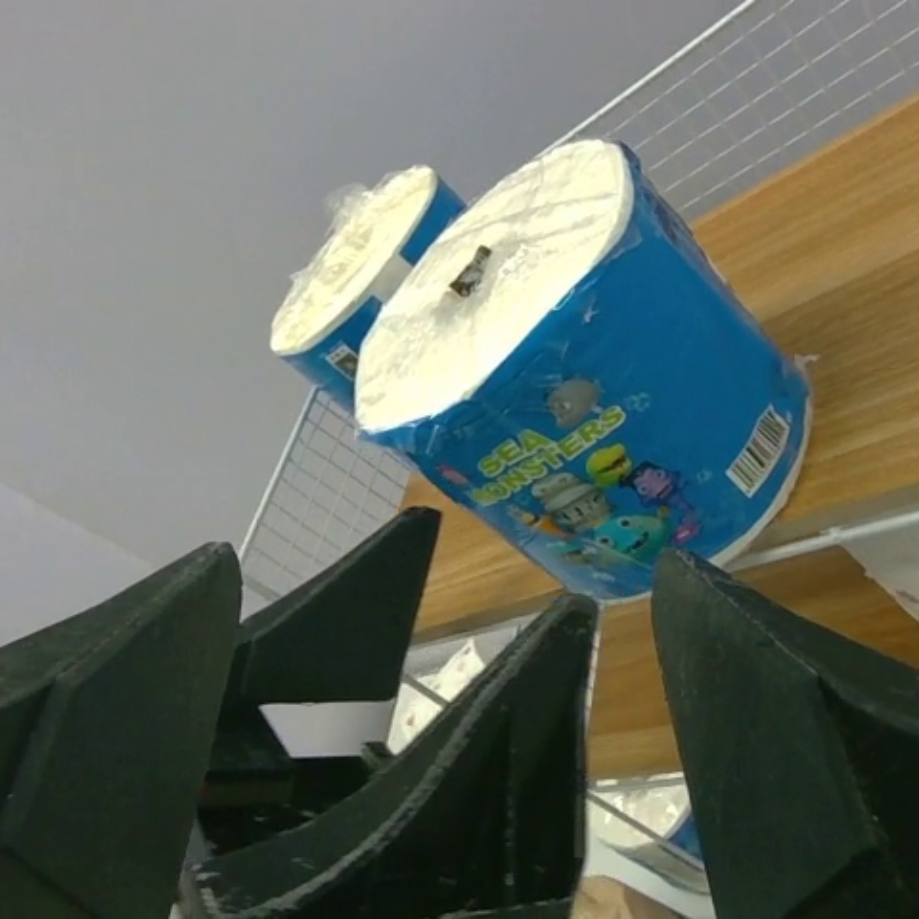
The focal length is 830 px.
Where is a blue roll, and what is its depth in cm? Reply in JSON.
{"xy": [577, 381], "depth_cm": 21.1}
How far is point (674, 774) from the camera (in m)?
0.427
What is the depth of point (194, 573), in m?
0.124
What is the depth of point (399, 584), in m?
0.309
